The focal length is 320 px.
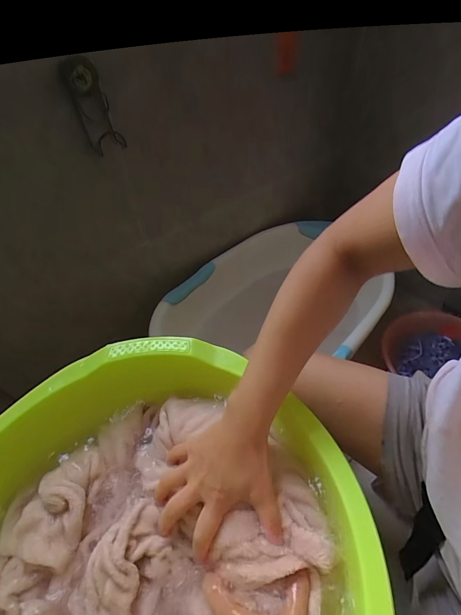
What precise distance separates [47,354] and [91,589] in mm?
631

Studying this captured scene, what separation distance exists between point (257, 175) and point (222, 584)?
1025 mm

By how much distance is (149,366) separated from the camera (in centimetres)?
42.6

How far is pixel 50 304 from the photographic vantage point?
2.703 feet

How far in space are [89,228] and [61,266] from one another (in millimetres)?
122

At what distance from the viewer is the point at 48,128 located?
588 mm

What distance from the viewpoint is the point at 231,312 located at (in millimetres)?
1030

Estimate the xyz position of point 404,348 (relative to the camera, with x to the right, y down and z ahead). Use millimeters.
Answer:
(530, 124, 983)

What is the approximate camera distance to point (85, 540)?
359 mm

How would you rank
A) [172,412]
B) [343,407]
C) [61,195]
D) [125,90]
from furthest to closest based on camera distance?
[61,195] > [125,90] > [343,407] > [172,412]

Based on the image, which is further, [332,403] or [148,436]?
[332,403]

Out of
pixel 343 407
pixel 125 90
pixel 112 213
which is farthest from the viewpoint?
pixel 112 213

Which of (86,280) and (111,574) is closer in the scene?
(111,574)

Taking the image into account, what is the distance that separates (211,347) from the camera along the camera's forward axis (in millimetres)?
431

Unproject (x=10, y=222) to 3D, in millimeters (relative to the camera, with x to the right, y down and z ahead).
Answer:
(-470, -182, 692)

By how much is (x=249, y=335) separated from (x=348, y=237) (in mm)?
765

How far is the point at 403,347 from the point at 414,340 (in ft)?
0.117

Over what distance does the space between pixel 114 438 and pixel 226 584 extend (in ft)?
0.707

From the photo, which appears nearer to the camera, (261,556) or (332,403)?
(261,556)

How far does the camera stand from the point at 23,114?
569mm

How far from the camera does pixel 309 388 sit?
0.483 metres

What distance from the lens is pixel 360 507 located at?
31.2 centimetres

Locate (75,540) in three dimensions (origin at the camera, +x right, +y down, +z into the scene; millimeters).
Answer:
(-169, 255, 353)
